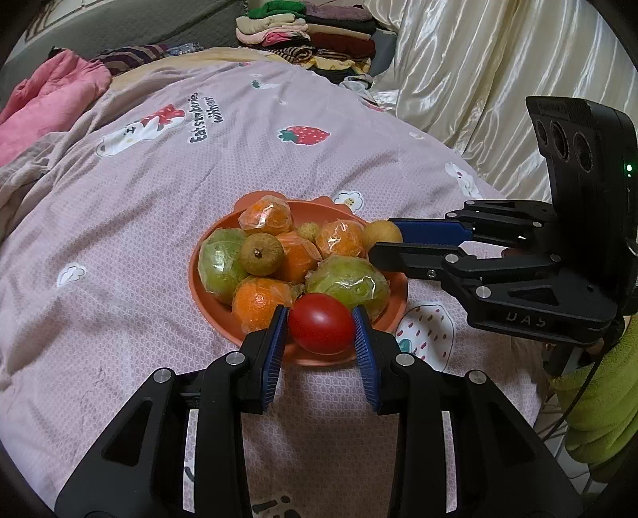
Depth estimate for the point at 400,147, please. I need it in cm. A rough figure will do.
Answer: 34
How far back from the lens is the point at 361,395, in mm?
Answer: 136
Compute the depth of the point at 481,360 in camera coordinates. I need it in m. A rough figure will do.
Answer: 0.16
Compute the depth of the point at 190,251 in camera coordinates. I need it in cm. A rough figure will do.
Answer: 17
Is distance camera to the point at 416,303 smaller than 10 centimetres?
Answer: No
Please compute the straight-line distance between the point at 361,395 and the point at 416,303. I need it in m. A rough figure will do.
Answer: 0.08
